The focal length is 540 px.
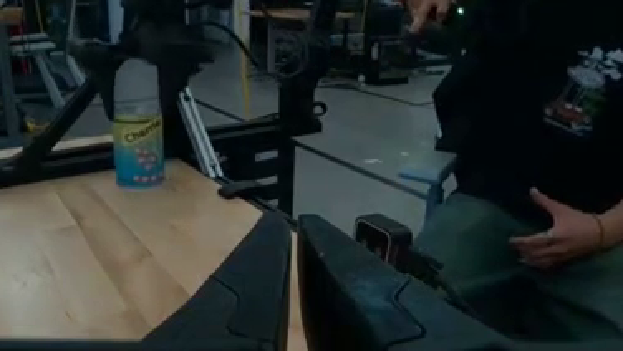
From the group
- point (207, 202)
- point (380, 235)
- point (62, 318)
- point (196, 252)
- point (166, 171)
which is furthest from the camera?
point (166, 171)

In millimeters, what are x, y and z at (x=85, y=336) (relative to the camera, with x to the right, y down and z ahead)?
(-171, 122, 393)

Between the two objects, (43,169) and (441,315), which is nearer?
(441,315)

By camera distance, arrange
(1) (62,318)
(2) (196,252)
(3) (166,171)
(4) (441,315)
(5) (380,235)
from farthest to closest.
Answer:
(3) (166,171) → (2) (196,252) → (5) (380,235) → (1) (62,318) → (4) (441,315)

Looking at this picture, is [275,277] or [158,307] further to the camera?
[158,307]

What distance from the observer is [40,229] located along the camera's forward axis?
22.10 inches

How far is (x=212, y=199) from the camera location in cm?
65.5

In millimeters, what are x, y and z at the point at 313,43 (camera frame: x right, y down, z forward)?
(2, -212, 861)

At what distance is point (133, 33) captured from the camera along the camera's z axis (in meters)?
0.627

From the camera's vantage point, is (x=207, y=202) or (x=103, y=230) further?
(x=207, y=202)

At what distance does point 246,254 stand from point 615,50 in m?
0.854

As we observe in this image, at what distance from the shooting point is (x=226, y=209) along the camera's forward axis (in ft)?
2.066

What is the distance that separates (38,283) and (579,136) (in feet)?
2.442

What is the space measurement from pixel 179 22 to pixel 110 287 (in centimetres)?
33.6

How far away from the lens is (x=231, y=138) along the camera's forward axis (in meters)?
0.838

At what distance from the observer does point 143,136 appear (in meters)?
0.665

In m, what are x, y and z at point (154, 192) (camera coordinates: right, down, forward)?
(-0.201, 0.022, 0.670)

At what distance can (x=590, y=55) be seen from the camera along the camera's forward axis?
0.804 m

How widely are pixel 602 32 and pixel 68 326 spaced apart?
2.591 ft

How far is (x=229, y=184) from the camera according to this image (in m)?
0.682

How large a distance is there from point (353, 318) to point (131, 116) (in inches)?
24.97

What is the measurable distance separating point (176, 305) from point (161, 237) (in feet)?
0.422

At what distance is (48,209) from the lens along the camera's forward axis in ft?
1.997
